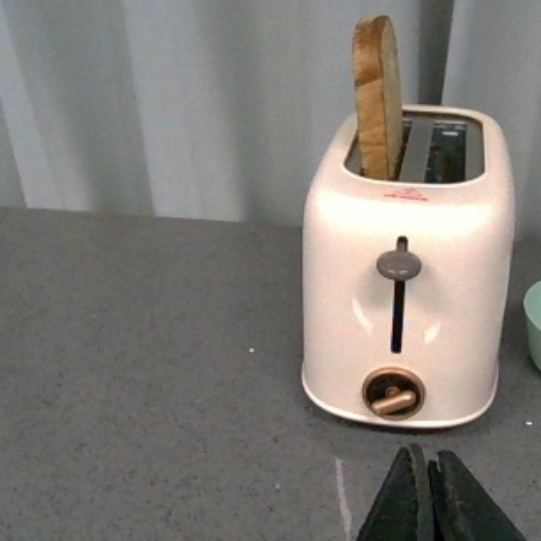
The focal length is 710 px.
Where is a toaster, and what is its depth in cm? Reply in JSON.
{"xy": [407, 257], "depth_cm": 37.9}
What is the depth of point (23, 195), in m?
0.779
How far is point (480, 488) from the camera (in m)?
0.089
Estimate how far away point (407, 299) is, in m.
0.404
